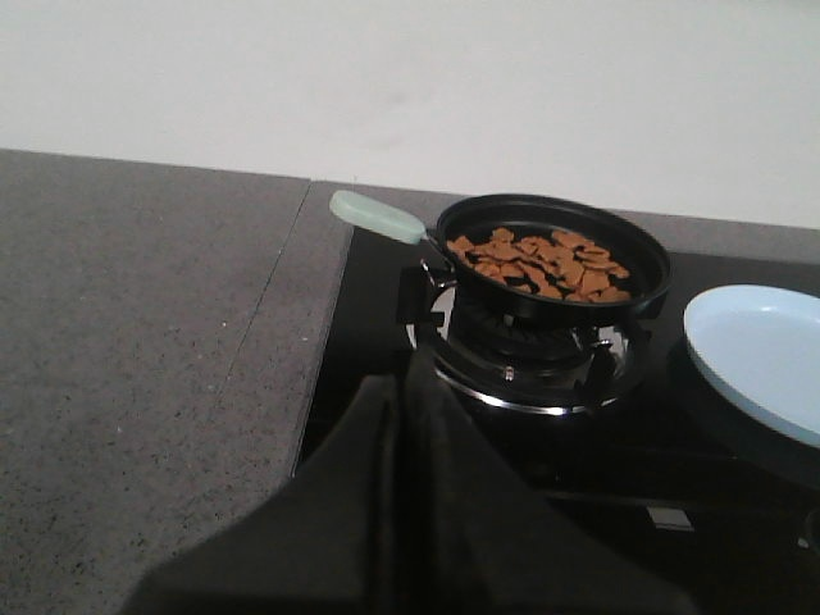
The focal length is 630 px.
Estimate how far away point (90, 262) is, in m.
0.54
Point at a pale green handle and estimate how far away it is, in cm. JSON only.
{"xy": [360, 210], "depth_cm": 39.1}
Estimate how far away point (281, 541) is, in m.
0.06
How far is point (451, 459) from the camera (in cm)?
8.7
